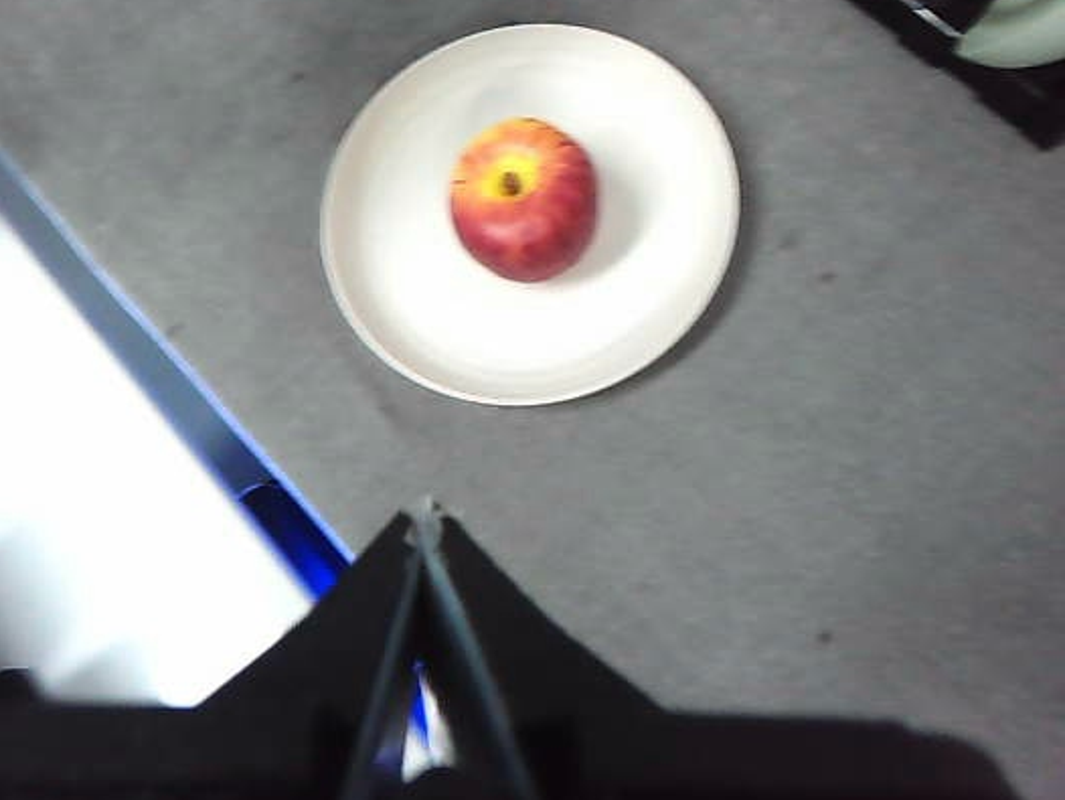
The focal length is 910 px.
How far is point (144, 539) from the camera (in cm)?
45.1
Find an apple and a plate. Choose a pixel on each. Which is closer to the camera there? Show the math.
Apple: pixel (523, 199), depth ≈ 40.5 cm
Plate: pixel (438, 298), depth ≈ 46.0 cm
Comparison: 40.5 < 46.0
Answer: apple
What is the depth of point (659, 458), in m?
0.427
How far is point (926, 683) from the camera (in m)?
0.384
